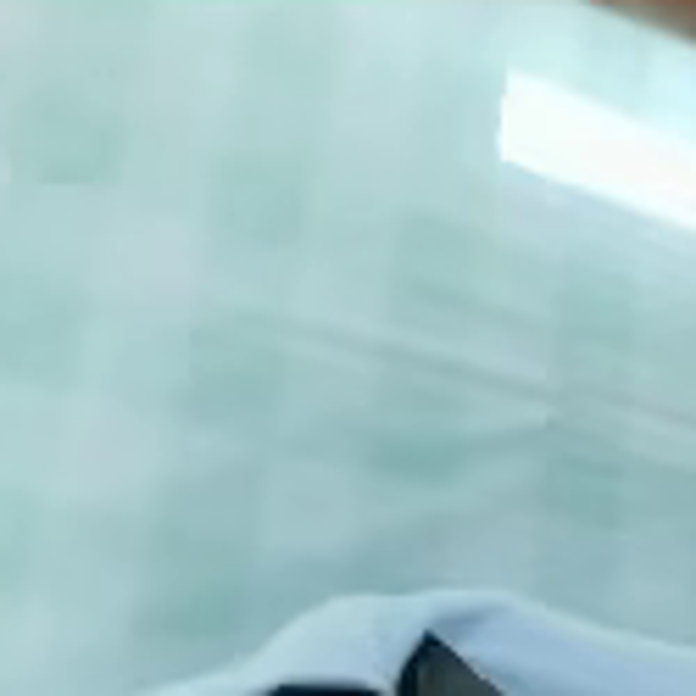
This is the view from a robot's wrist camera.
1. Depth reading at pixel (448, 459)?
About 53.7cm.
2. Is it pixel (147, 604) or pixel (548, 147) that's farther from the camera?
Pixel (548, 147).
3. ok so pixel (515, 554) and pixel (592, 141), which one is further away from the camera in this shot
Pixel (592, 141).
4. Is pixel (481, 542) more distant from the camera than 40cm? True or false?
True.
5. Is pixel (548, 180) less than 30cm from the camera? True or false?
False.
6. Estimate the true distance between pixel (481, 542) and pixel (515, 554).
About 1.5cm.
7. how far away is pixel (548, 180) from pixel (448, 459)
About 14.6cm.
